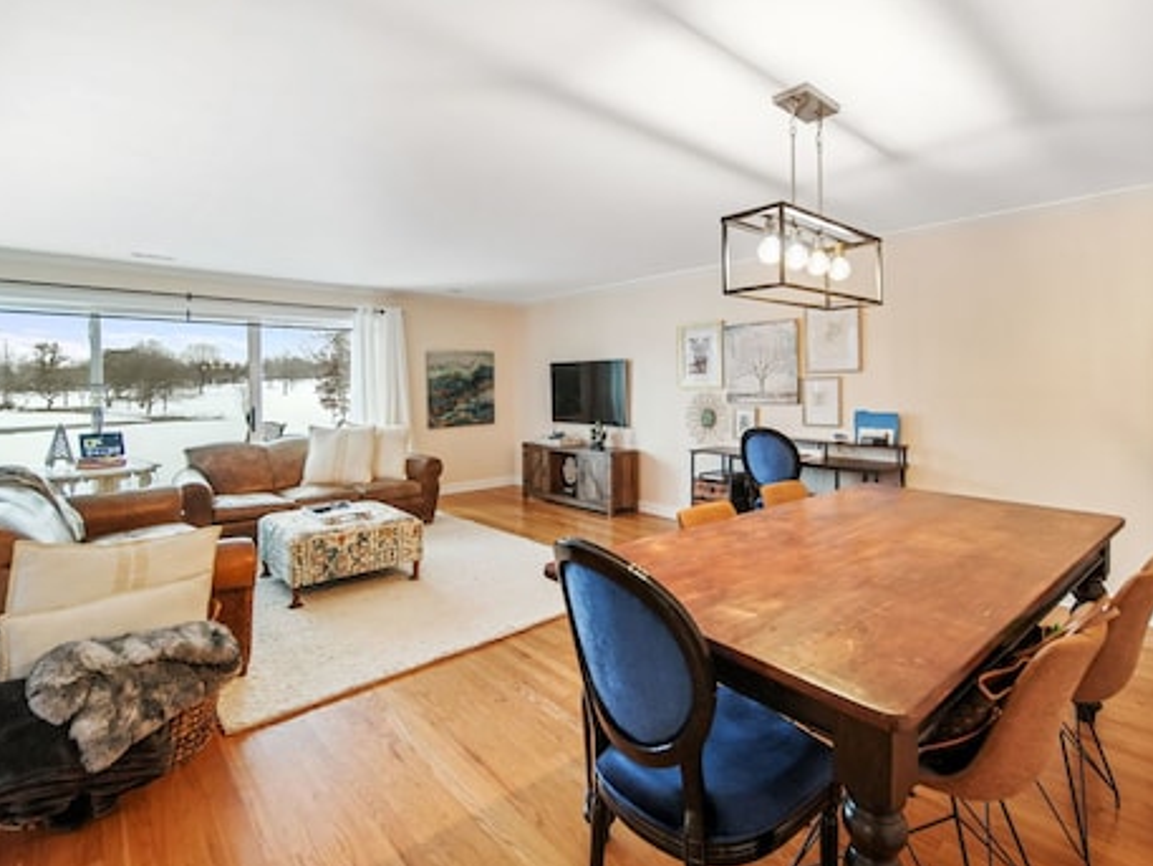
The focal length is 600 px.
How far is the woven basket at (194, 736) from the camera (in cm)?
203.5
